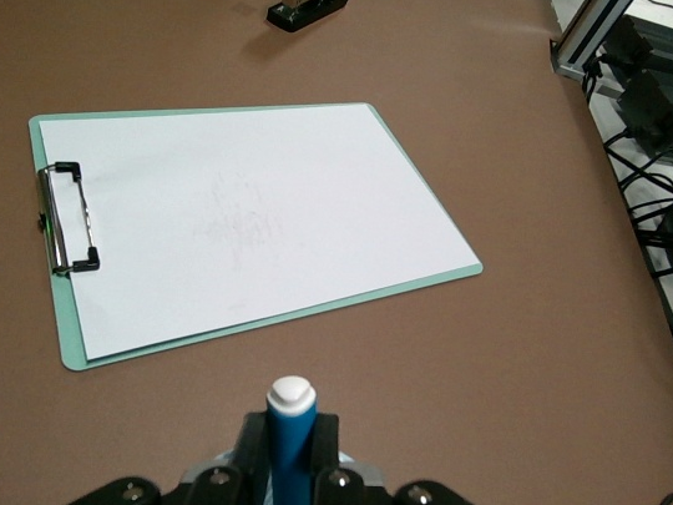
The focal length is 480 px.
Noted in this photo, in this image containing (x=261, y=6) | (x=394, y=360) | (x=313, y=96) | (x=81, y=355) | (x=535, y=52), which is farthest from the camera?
(x=535, y=52)

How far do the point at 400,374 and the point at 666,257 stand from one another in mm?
353

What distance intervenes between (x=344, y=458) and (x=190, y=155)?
26.0 centimetres

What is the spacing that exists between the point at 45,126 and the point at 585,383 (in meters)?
0.45

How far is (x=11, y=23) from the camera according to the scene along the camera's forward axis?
433 millimetres

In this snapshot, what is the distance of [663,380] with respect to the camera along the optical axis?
377 millimetres

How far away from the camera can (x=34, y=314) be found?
273 millimetres

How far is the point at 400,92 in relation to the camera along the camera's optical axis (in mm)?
538

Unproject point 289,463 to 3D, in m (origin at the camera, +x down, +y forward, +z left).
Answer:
(0.065, 0.145, 0.014)

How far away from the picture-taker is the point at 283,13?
1.821 feet

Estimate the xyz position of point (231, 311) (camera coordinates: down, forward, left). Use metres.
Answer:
(0.038, 0.307, 0.067)

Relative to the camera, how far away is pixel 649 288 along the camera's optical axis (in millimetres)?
445

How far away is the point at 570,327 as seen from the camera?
1.265 feet

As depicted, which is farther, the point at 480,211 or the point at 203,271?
the point at 480,211

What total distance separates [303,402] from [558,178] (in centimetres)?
46.7

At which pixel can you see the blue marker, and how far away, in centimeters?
(293, 449), 14.4 centimeters

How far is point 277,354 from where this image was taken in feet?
0.98

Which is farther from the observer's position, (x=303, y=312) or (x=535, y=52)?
(x=535, y=52)
